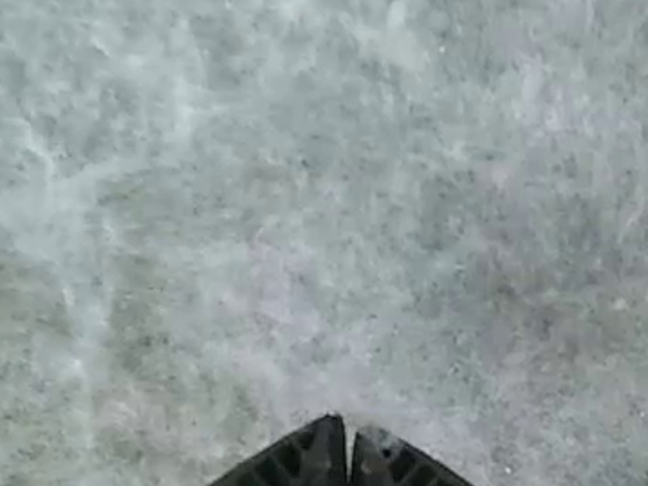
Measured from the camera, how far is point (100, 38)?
157 millimetres

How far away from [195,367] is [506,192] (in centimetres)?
6.9

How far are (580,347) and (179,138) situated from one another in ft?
0.287

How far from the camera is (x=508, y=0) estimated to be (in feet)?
0.504

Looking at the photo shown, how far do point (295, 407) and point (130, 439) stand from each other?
33 mm

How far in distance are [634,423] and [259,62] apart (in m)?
0.102

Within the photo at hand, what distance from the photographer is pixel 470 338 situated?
0.159m

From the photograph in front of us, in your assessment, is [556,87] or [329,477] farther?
[556,87]

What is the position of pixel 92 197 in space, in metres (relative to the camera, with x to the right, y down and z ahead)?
(-0.043, -0.008, 0.159)

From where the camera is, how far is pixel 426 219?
157mm

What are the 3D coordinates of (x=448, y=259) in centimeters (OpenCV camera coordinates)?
(2.4, 0.3, 15.8)

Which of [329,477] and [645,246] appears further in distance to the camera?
[645,246]

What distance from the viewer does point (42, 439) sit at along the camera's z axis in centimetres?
16.4

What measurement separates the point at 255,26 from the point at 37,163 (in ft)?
0.156

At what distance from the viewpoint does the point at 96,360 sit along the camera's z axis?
162 millimetres

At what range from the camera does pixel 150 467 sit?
0.535 feet

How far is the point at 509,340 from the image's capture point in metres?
0.158

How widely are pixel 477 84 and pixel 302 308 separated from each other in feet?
0.178

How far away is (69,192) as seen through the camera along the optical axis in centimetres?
15.9

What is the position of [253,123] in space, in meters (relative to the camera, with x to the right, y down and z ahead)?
(-0.013, -0.022, 0.157)

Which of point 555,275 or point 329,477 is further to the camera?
point 555,275
